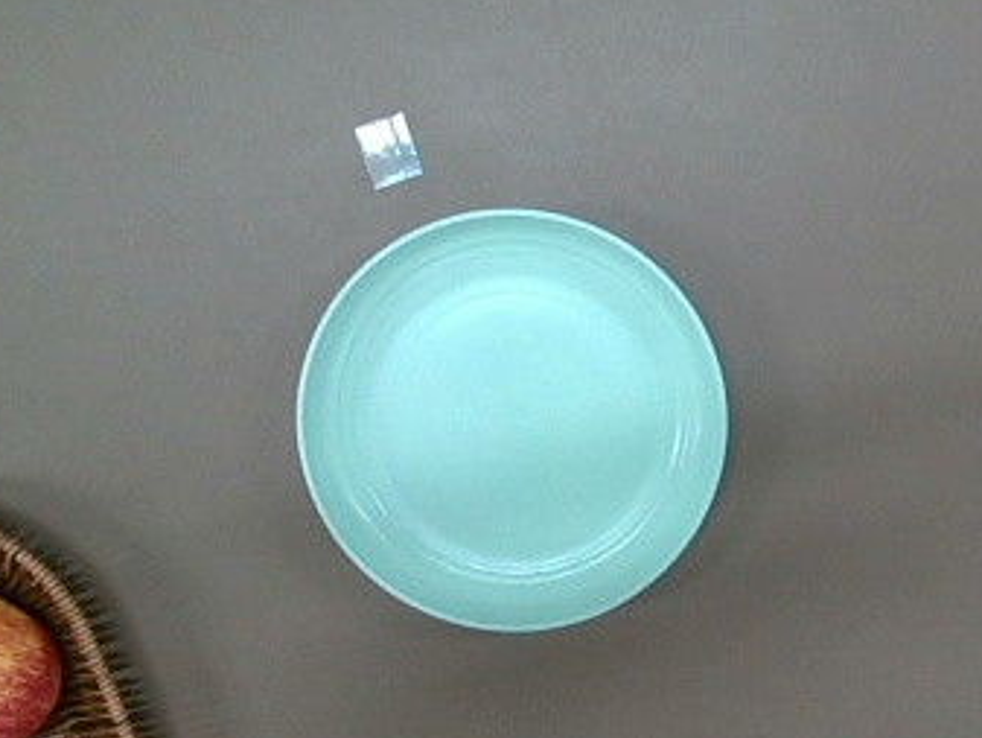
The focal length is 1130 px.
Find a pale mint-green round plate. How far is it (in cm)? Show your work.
Position in the image: (508, 386)
Endpoints: (298, 421), (727, 421)
Apparent size = 727 - 298 = 429 px
Actual size ≈ 19.8 cm
Depth = focal length · actual size / apparent size = 1130 · 19.8 / 429 = 52.2 cm
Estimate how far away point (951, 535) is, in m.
0.56
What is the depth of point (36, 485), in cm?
54.4
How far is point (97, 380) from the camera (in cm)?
53.7
